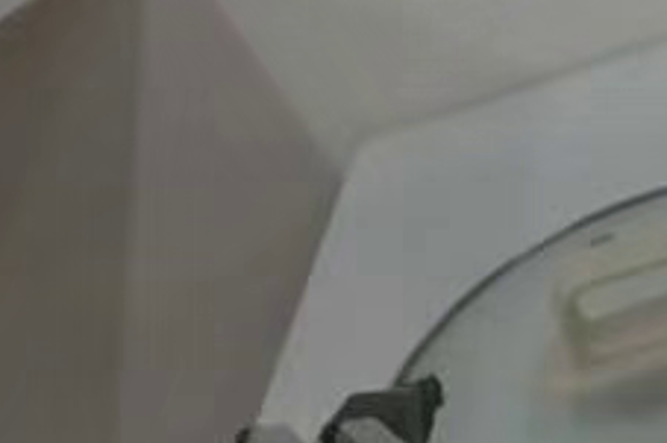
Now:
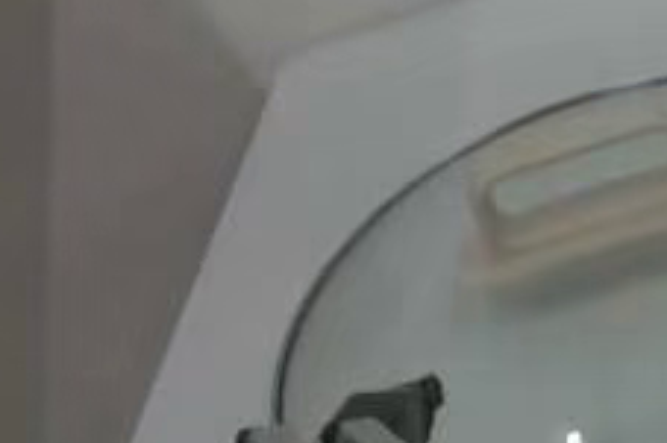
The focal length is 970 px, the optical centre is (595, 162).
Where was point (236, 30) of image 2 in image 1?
[315, 116]
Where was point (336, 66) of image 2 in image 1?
[412, 152]
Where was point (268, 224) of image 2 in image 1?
[347, 315]
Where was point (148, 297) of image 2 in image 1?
[220, 375]
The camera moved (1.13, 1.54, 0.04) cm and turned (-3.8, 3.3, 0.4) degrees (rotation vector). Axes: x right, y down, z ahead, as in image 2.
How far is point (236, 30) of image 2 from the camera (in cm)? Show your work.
Match in image 1: (315, 116)
Lens distortion: small
Corrected for the turn = (315, 116) rotated by (3.8, -3.3, -0.4) degrees = (251, 52)
Shift in y = 52 - 30 = 22 px
Pixels from centre = 52 - 162 = -110 px
Depth = (focal length * move down - pixels from centre * move ahead) / shift = (970 * 1.54 - (-110) * 0.04) / 22 = (1493.8 - (-4.4)) / 22 = 1498.2 / 22 = 68.1 cm
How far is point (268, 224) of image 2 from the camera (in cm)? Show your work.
Match in image 1: (347, 315)
Lens distortion: small
Corrected for the turn = (347, 315) rotated by (3.8, -3.3, -0.4) degrees = (290, 254)
Shift in y = 254 - 224 = 30 px
Pixels from centre = 254 - 162 = 92 px
Depth = (focal length * move down - pixels from centre * move ahead) / shift = (970 * 1.54 - 92 * 0.04) / 30 = (1493.8 - 3.68) / 30 = 1490.12 / 30 = 49.7 cm
